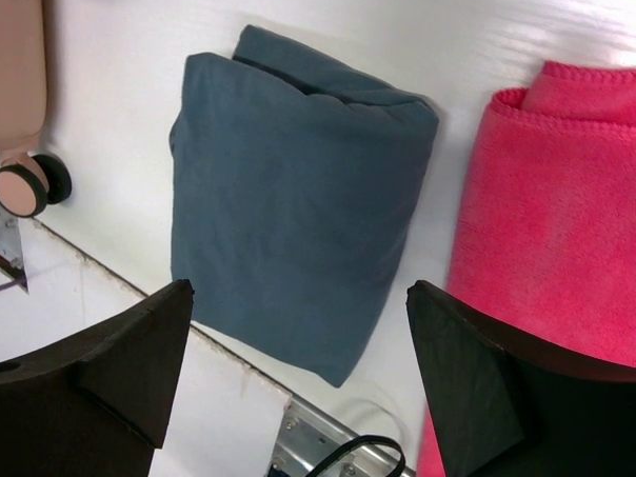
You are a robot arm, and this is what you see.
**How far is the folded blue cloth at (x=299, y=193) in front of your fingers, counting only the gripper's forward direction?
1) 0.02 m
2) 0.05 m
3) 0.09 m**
3

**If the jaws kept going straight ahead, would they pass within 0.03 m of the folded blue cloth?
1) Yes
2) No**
2

